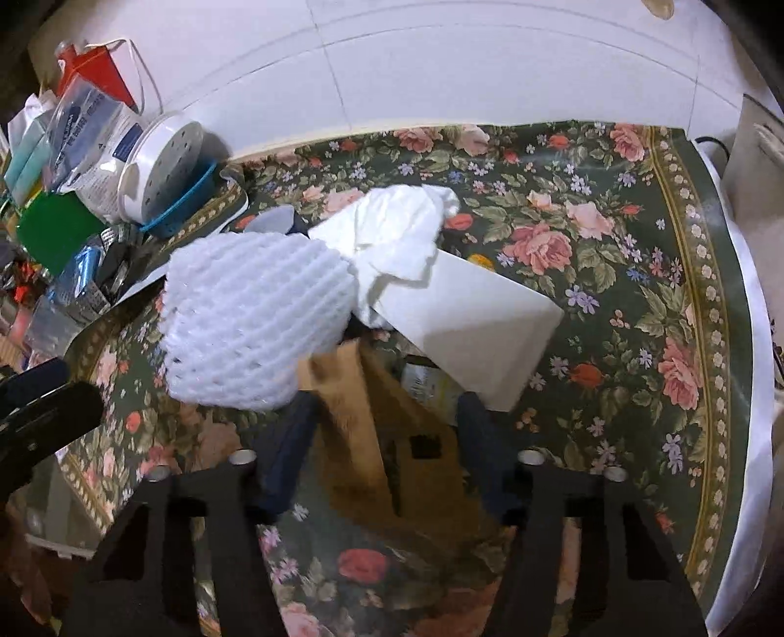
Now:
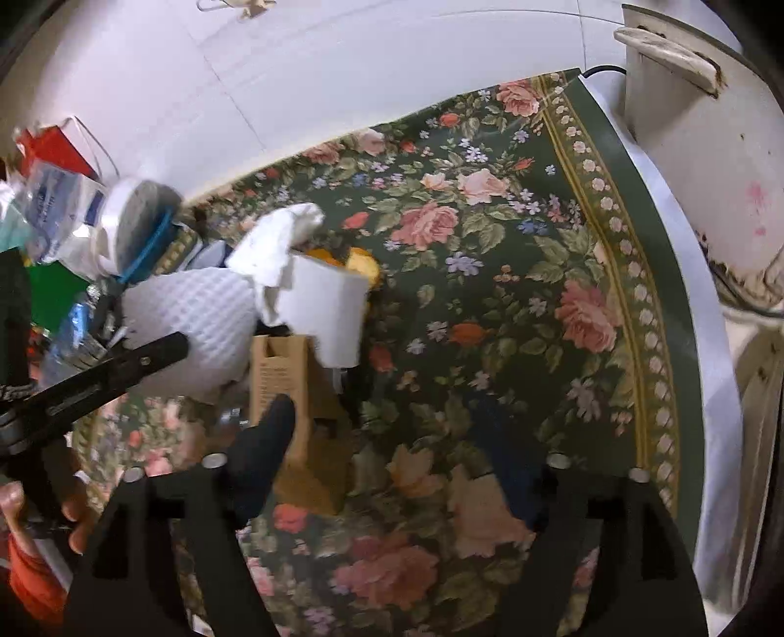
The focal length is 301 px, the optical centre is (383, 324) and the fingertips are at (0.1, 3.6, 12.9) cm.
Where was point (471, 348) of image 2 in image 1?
[592, 391]
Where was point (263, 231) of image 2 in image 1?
[387, 207]
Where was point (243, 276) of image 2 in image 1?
[341, 255]
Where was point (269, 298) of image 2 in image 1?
[374, 291]
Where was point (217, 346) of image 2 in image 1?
[289, 338]
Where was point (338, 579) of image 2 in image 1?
[412, 633]
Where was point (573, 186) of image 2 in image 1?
[680, 246]
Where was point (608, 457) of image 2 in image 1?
[682, 506]
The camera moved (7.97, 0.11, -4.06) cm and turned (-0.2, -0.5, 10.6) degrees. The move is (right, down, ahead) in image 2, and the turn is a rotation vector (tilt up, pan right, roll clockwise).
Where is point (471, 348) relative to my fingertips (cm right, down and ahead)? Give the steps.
In image 1: (592, 391)
Lens distortion: too large to triangulate
Depth by eye ~ 19.2 cm
Right of the camera ~ 5.8 cm
Down from the camera ~ 1.6 cm
From the fingertips = (right, down, depth) - fingertips = (5.8, 1.6, 19.2) - (0.1, 3.6, 12.9) = (5.7, -2.0, 6.3) cm
Would the fingertips close on that exact spot? no
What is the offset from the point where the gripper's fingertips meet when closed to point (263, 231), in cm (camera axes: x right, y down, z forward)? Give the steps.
In image 1: (387, 207)
Lens distortion: too large to triangulate
Depth by eye ~ 21.0 cm
Right of the camera ~ -9.1 cm
Down from the camera ~ -7.1 cm
From the fingertips = (right, down, depth) - fingertips = (-9.1, -7.1, 21.0) - (0.1, 3.6, 12.9) = (-9.2, -10.7, 8.1) cm
Would the fingertips close on that exact spot? no
